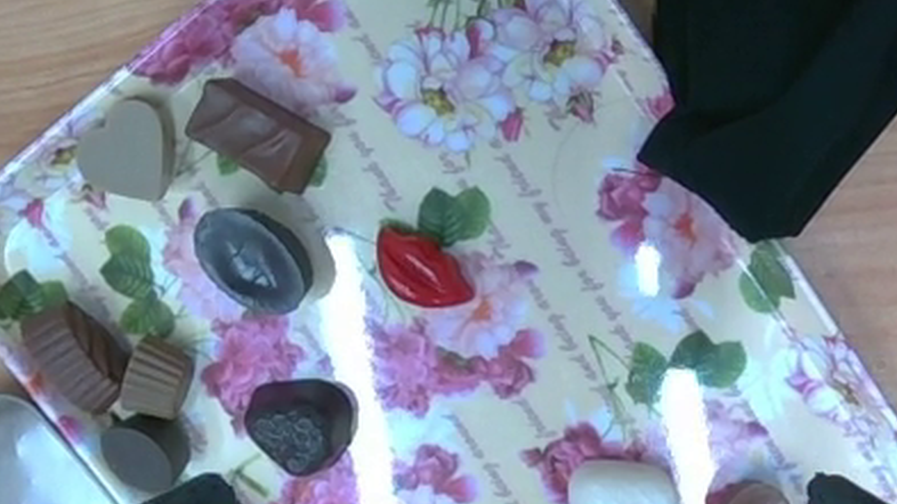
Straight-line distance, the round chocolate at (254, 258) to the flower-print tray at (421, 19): 0.08 metres.
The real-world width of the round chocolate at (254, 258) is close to 0.04 metres.
